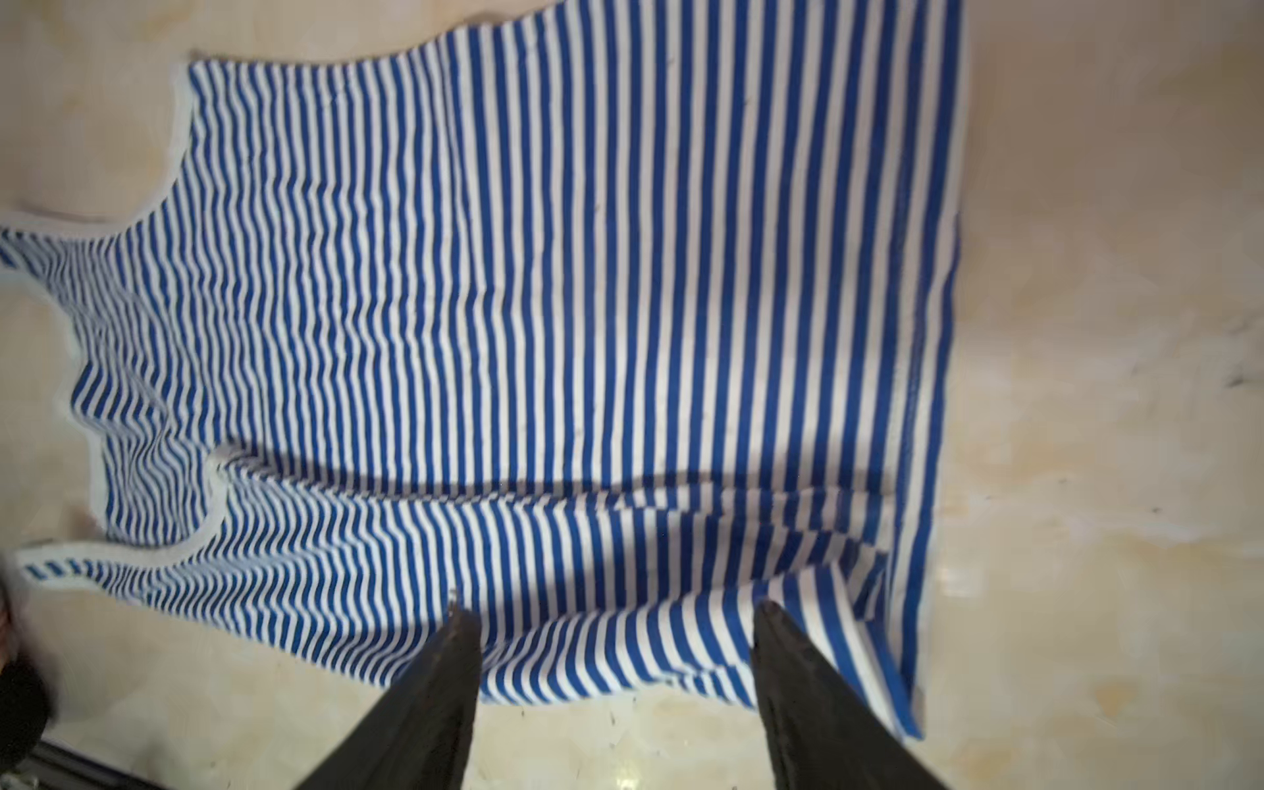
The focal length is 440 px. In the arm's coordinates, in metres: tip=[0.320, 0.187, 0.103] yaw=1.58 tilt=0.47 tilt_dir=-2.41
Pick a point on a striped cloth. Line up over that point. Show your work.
Striped cloth: pixel (515, 324)
Spot straight below the gripper: (693, 489)
Error right in the picture ≈ -0.080 m
Error up in the picture ≈ 0.063 m
Picture right, in the arm's axes = (cos(yaw), sin(yaw)) = (cos(1.58), sin(1.58)) = (-0.009, 1.000)
Picture up, in the arm's axes = (-sin(yaw), cos(yaw)) = (-1.000, -0.009)
Move = error right × picture right + error up × picture up = -0.080 × (-0.009, 1.000) + 0.063 × (-1.000, -0.009) = (-0.062, -0.081) m
Goal = tip + move = (0.320, 0.187) + (-0.062, -0.081) = (0.258, 0.106) m
Distance to move = √((-0.062)² + (-0.081)²) = 0.102 m
Lined up before the move (within 0.02 m)? 0.102 ≥ 0.02, so no
